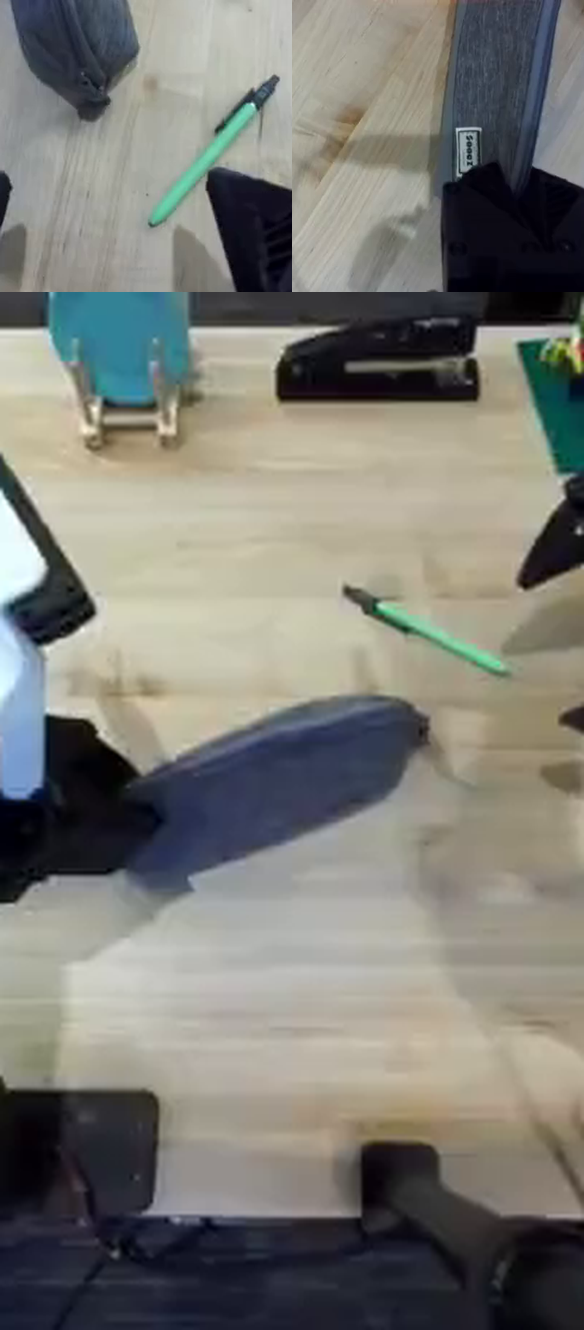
(1) Which one is closer to the lens, pixel column 125, row 243 or the bag at pixel column 66, row 7, in this image?
Solution: I'd say the bag at pixel column 66, row 7.
(2) Need to know if pixel column 142, row 11 is further from the camera than pixel column 174, row 196. (Y/N)
Solution: Y.
(3) Camera distance of pixel column 44, row 5?
Solution: It's about 25.0 cm away.
(4) What's the depth of pixel column 86, row 242 in this frame?
Solution: It's 27.7 cm away.
(5) What's the depth to the green pen at pixel column 210, row 155?
Solution: Maybe 30.3 cm.
(6) What's the camera's distance to pixel column 40, row 211?
Solution: About 27.8 cm from the camera.
(7) How far away from the viewer does pixel column 268, row 155 sit?
Solution: Looks like 31.9 cm.
